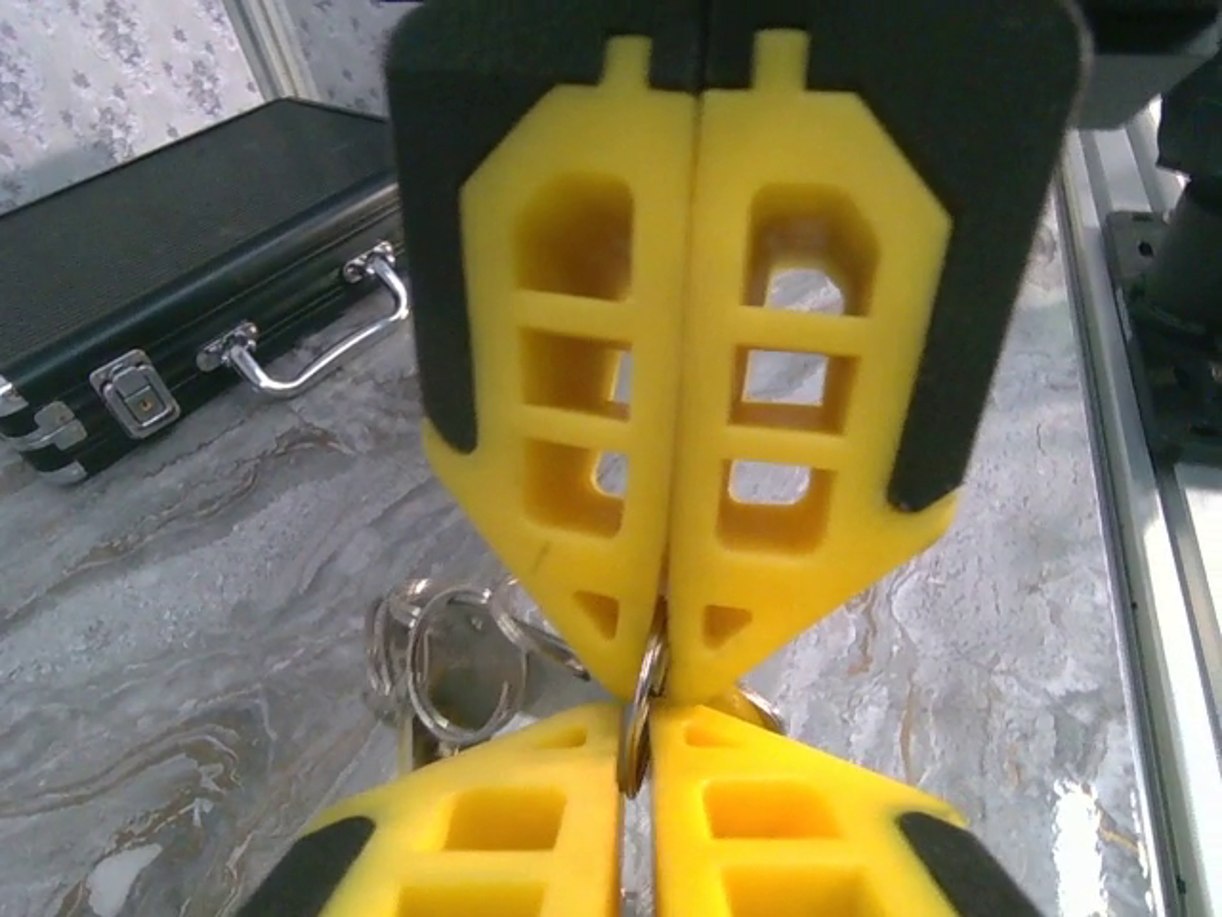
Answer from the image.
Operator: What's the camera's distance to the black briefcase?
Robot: Somewhere near 0.363 m.
